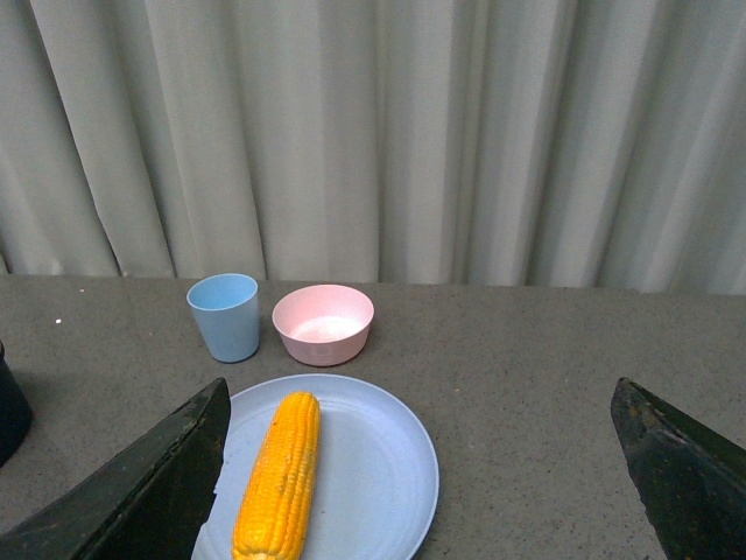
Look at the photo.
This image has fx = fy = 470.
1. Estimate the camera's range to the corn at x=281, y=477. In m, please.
0.348
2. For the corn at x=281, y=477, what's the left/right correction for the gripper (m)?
left 0.078
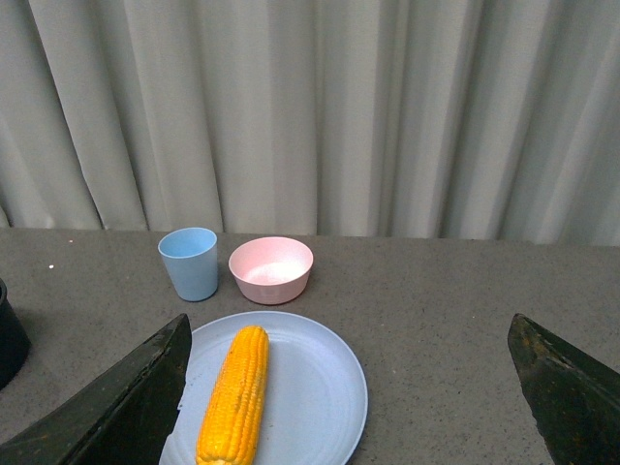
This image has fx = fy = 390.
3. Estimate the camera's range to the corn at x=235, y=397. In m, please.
0.347
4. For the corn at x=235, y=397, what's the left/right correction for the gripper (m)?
left 0.076
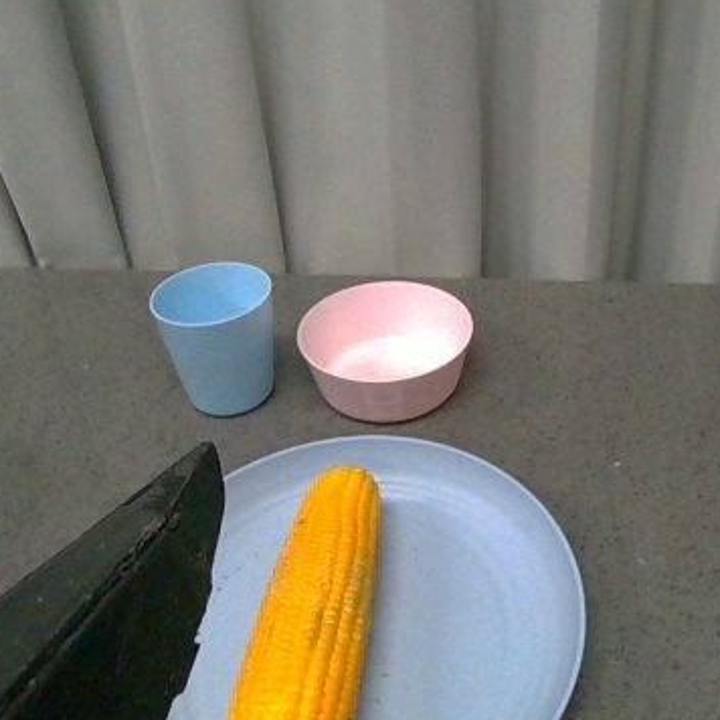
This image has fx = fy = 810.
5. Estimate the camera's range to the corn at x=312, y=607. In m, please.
0.353
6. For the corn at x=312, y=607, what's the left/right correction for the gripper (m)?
left 0.079
